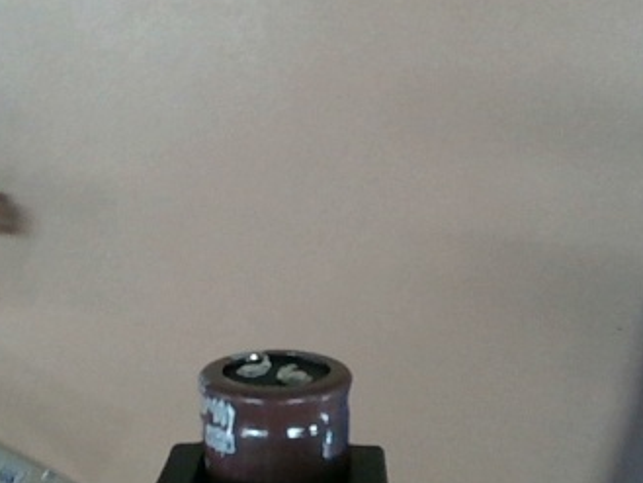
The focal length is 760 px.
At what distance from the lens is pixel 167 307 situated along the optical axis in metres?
0.402

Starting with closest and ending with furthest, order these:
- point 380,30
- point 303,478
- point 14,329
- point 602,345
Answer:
point 303,478 < point 380,30 < point 602,345 < point 14,329

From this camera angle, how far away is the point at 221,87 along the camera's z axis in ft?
1.218

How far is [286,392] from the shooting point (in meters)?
0.138

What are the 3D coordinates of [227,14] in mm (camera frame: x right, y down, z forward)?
(-45, -109, 363)

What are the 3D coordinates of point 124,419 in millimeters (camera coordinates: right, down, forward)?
(-109, 98, 420)

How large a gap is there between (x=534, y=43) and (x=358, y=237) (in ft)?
0.412

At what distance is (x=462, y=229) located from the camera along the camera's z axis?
378 mm

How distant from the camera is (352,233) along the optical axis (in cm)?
38.3

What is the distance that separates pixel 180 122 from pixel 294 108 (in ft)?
0.188

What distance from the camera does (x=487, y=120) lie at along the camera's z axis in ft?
1.194

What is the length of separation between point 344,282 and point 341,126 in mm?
80

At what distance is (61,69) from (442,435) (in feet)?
0.895

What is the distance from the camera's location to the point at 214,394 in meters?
0.140

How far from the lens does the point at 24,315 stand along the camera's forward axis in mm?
410

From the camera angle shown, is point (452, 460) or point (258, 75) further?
point (452, 460)

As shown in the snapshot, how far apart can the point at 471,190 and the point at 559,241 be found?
2.00 inches

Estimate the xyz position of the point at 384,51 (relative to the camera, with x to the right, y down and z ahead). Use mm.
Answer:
(30, -91, 361)

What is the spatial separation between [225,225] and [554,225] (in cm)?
16.4

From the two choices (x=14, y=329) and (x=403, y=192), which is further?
(x=14, y=329)

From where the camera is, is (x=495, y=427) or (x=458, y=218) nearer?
(x=458, y=218)

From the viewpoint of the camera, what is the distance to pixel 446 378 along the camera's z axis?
0.398 meters

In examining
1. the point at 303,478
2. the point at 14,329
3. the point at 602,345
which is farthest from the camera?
the point at 14,329
